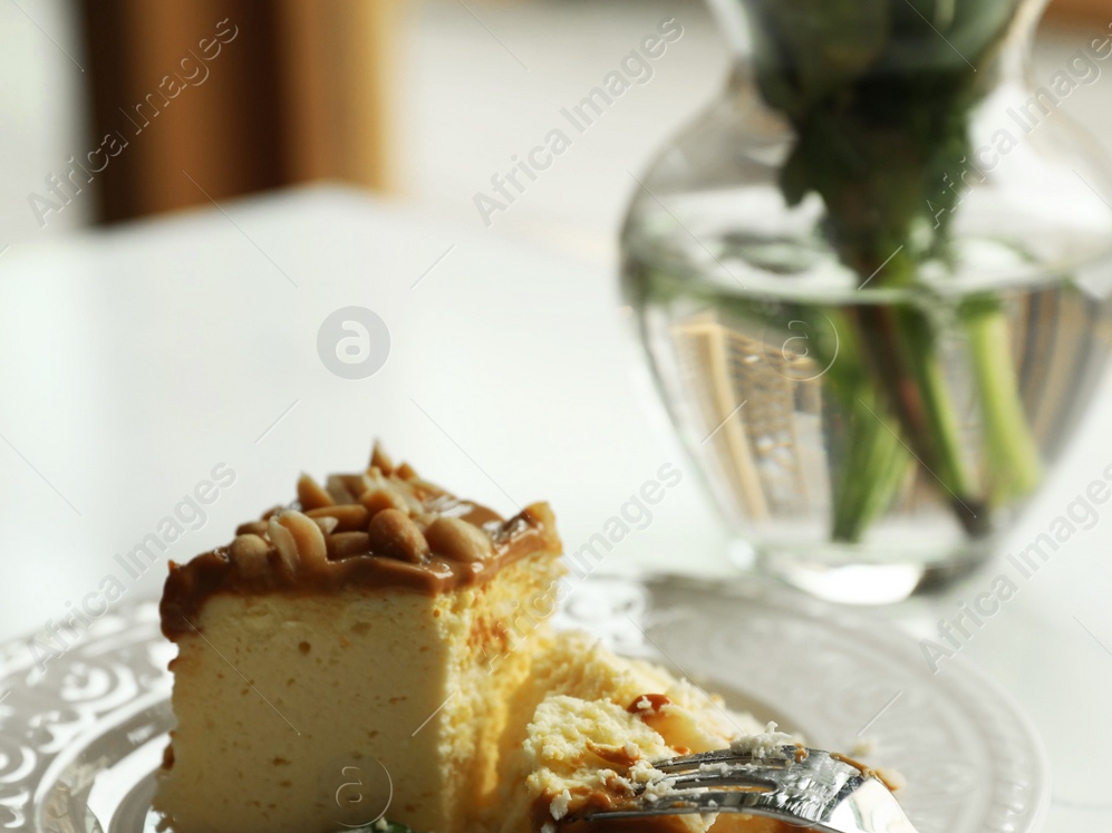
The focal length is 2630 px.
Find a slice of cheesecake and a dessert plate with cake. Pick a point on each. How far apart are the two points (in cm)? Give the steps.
Slice of cheesecake: at (351, 661), depth ~ 46.2 cm
Dessert plate with cake: at (411, 795), depth ~ 46.6 cm
Difference in the image plane ~ 2.6 cm
Depth difference = 46.6 - 46.2 = 0.4 cm
Straight-line distance = sqrt(difference in the image plane**2 + depth difference**2) = sqrt(2.6**2 + 0.4**2) = 2.6 cm
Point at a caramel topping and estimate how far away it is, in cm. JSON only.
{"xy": [359, 543], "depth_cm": 45.9}
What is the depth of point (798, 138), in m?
0.517
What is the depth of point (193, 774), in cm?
46.2
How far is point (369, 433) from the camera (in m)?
0.656
